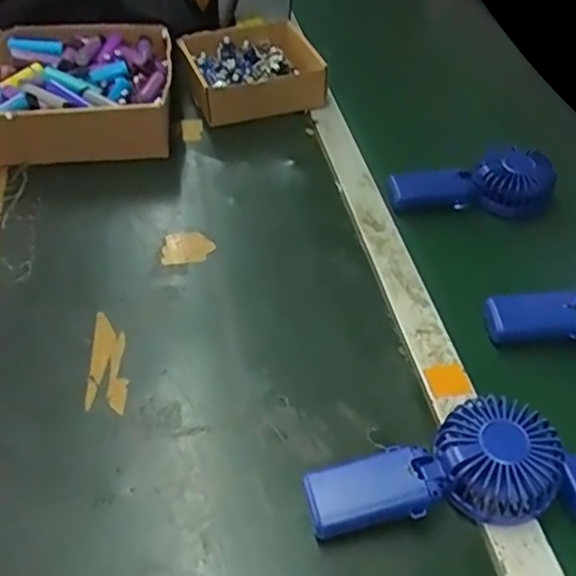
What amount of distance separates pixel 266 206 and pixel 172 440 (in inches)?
11.30

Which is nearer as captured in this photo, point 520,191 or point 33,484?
point 33,484

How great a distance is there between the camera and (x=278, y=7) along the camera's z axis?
84.3cm

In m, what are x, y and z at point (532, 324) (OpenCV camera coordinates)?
(0.218, 0.033, 0.540)

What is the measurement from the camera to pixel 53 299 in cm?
53.8

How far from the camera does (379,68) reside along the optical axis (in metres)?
1.15

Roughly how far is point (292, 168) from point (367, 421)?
32.8 centimetres

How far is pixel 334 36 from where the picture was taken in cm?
101.4

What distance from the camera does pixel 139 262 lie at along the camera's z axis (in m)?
0.57

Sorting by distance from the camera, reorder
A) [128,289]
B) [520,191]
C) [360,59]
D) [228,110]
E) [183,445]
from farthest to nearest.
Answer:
[360,59] → [228,110] → [520,191] → [128,289] → [183,445]

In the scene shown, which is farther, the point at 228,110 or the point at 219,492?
the point at 228,110

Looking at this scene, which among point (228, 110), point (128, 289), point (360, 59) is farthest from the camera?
point (360, 59)

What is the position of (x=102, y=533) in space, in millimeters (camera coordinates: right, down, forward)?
(-129, 170, 421)

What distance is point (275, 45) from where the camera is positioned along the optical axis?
32.10 inches

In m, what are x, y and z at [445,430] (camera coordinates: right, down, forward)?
(0.113, 0.103, 0.438)

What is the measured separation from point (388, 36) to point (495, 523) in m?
0.95

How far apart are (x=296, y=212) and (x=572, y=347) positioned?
0.30 m

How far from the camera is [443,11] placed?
1134 mm

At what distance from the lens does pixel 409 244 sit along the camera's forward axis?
632 millimetres

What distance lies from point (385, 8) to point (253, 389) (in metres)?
0.85

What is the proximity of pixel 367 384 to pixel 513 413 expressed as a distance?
12.0cm

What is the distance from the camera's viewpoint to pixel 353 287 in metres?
0.57

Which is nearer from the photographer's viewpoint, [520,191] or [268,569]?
[268,569]
